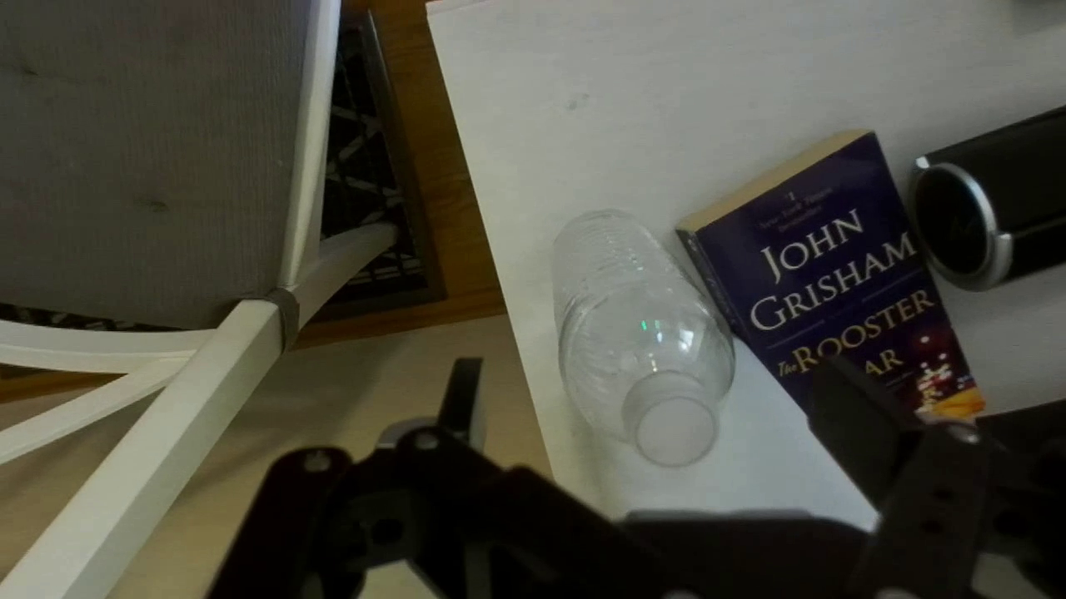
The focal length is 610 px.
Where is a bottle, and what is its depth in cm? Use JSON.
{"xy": [645, 339], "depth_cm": 20.2}
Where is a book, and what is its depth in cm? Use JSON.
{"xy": [801, 248], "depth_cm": 33.4}
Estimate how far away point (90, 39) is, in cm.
45.8
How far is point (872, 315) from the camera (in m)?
0.346
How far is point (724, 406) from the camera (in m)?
0.289
